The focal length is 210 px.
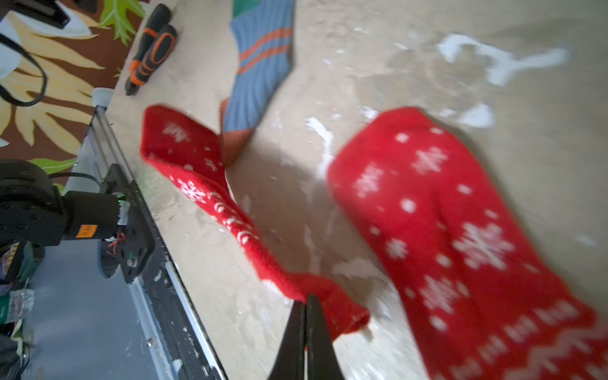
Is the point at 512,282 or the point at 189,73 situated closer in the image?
the point at 512,282

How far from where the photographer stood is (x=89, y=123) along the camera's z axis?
484 millimetres

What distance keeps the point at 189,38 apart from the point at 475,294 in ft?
1.357

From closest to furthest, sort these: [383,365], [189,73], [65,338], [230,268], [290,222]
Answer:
[383,365] < [290,222] < [230,268] < [189,73] < [65,338]

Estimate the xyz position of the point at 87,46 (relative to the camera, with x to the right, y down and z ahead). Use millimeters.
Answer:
(-421, -261, 417)

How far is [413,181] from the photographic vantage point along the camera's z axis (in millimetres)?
131

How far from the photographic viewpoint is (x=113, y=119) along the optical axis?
424 mm

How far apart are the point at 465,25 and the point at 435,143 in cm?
7.9

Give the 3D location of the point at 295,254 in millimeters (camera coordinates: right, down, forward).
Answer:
(-6, 51, 179)

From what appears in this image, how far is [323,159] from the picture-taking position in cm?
17.6

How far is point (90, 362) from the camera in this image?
33.3 cm

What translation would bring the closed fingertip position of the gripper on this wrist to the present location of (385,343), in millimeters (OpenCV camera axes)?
(53, 42, 43)

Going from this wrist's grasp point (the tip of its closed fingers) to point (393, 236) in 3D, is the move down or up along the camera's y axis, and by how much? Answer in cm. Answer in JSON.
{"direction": "up", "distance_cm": 2.3}

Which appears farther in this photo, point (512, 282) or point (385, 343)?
point (385, 343)

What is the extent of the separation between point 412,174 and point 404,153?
0.013 metres

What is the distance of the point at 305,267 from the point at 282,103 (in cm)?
14.2

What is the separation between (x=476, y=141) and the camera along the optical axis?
126mm

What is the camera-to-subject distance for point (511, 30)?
0.409 feet

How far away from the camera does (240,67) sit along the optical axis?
0.231 metres

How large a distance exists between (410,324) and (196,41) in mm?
386

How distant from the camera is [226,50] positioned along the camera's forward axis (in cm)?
26.3

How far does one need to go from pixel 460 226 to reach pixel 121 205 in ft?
1.330

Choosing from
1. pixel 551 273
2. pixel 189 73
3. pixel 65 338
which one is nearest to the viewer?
pixel 551 273

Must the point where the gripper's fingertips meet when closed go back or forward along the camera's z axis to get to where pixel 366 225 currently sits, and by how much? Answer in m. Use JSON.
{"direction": "forward", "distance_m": 0.050}

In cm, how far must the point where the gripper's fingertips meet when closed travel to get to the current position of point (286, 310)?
9.3

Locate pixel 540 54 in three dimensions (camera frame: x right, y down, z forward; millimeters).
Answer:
(131, -69, 117)

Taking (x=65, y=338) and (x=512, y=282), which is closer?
(x=512, y=282)
